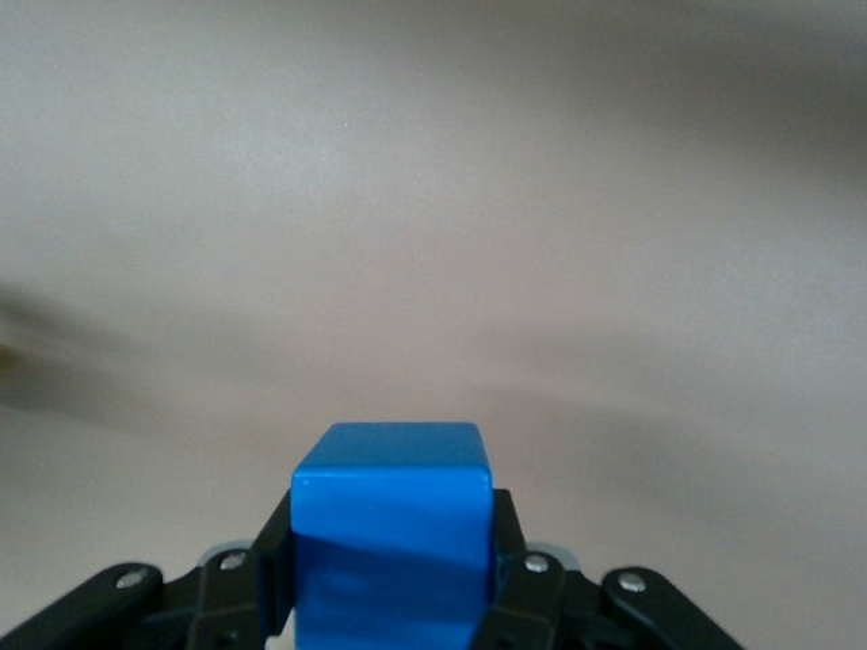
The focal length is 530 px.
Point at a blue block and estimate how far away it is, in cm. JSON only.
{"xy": [393, 500], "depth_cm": 12.7}
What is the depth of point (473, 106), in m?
0.390
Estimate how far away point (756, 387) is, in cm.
40.8
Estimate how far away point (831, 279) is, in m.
0.390
